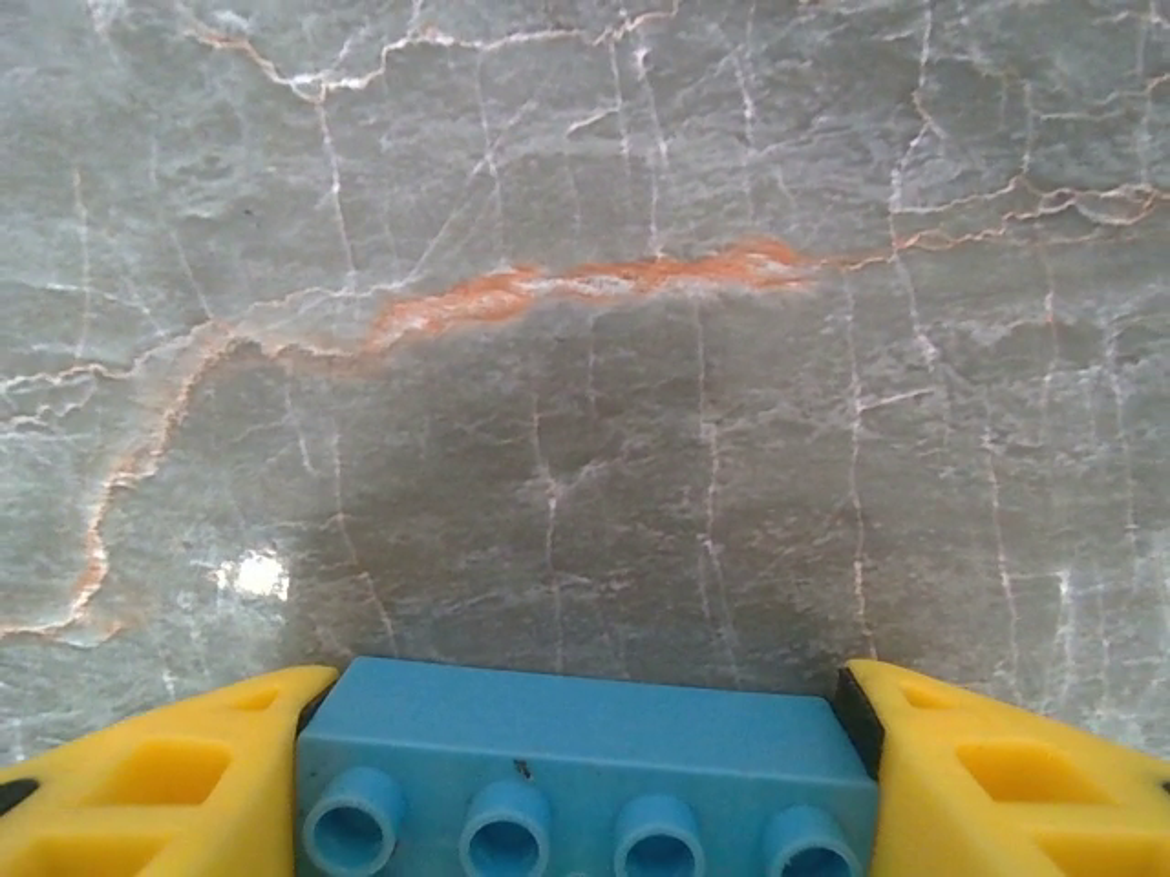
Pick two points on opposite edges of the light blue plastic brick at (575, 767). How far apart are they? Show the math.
Physical span: about 6.2 cm
Endpoints: (297, 767), (861, 767)
Span in pixels = 861 - 297 = 564 px
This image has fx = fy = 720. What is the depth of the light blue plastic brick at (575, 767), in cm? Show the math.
Depth = focal length * physical span / span in pixels = 720 * 6.2 / 564 = 7.9 cm
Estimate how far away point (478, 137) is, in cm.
8.5
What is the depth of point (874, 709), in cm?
8.2
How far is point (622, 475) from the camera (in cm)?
9.1
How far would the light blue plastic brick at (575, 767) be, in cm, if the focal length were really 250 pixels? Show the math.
Depth = focal length * physical span / span in pixels = 250 * 6.2 / 564 = 2.7 cm
